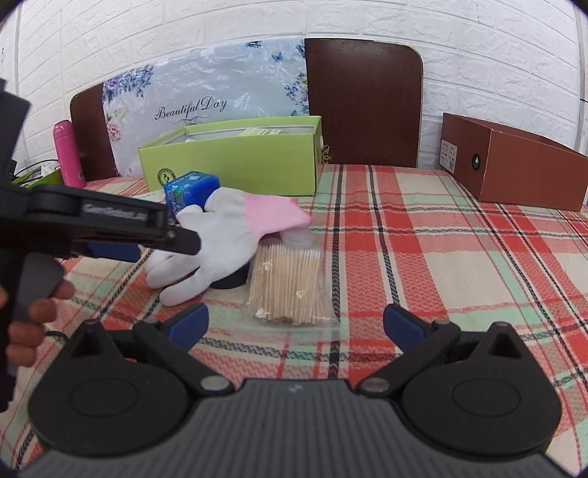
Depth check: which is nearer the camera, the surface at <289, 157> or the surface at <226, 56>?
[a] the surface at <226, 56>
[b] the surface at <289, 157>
[b]
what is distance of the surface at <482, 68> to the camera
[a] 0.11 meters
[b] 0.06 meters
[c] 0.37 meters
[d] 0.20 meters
[c]
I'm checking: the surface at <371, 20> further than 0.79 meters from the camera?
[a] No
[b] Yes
[a]
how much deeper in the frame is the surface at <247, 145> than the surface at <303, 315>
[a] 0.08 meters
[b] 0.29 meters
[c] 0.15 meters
[c]
